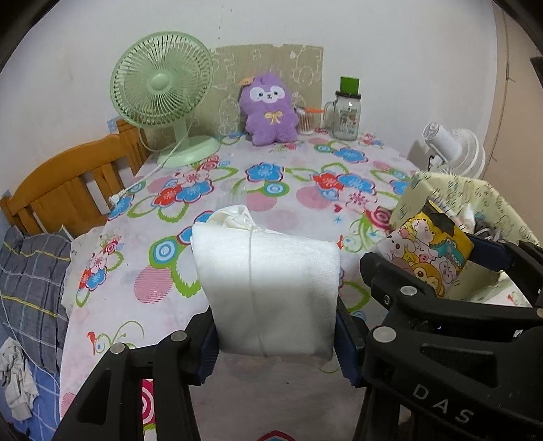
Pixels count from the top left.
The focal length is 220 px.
> For the white pouch at x=269, y=289 and the spot at x=386, y=120, whose distance to the camera is larger?
1) the white pouch at x=269, y=289 2) the spot at x=386, y=120
2) the spot at x=386, y=120
> In this picture, how far from the camera is the spot at x=399, y=115?
1) 100.4 cm 2) 44.2 cm 3) 66.6 cm
3) 66.6 cm
> depth from camera for the spot at x=364, y=119
1) 66.8 cm 2) 104.4 cm
1) 66.8 cm
> Taking depth into account, what's the distance between the white pouch at x=269, y=289 and the spot at x=271, y=279?
0.4 cm
